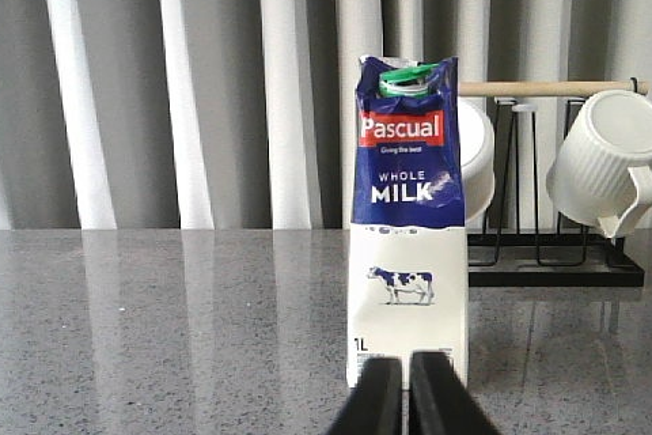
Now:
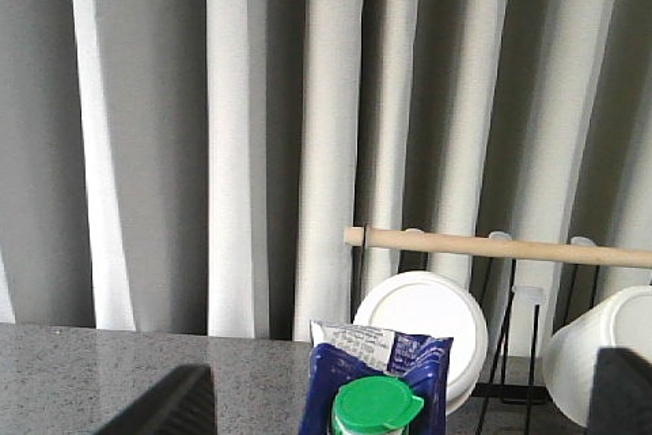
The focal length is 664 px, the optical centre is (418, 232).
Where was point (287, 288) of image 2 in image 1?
[334, 186]
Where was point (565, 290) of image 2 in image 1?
hidden
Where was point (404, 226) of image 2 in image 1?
hidden
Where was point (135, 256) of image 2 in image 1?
[211, 160]
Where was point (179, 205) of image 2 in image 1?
[243, 119]
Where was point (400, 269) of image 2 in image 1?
hidden
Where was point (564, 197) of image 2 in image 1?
[557, 76]
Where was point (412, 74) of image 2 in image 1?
out of view
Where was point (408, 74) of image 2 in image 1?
out of view
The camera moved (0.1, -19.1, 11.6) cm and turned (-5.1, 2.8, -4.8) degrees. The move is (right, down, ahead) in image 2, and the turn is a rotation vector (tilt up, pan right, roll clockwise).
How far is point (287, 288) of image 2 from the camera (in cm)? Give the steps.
In image 1: (334, 186)
Lens distortion: small
Corrected for the turn = (334, 186) rotated by (5.1, -2.8, 4.8) degrees = (306, 117)
Disparity in y = 117 - 288 = -171 px
Pixels from centre = 117 - 232 = -115 px
Depth = (focal length * move down - pixels from centre * move ahead) / disparity = (664 * (-19.1) - (-115) * 11.6) / (-171) = (-12682.4 - (-1334)) / (-171) = -11348.4 / (-171) = 66.4 cm
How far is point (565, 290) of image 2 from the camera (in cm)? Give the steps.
In image 1: hidden, so can't triangulate
Depth: about 65.1 cm
